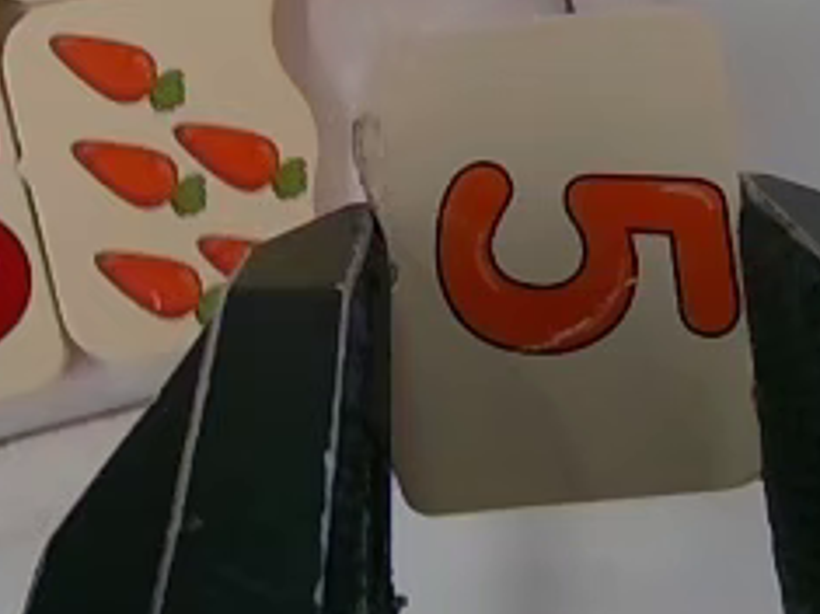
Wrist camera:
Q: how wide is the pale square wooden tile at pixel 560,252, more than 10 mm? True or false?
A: True
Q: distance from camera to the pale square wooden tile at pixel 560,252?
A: 9.5 cm
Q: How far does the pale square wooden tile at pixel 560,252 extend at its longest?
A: 3.5 cm
